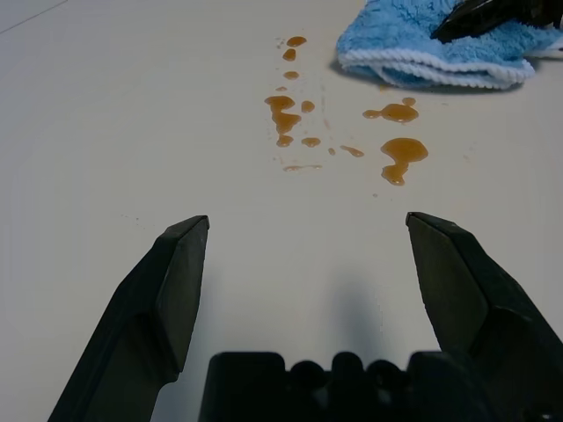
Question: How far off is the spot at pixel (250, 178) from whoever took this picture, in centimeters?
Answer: around 24.2 centimeters

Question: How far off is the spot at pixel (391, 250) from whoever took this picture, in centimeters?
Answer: around 20.2 centimeters

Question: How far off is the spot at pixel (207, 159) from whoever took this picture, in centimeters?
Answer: around 25.4 centimeters

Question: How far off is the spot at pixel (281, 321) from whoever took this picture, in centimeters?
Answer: around 17.6 centimeters

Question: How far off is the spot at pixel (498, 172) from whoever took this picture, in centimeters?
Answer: around 24.1 centimeters

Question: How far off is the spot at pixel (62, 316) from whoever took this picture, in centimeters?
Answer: around 17.7 centimeters

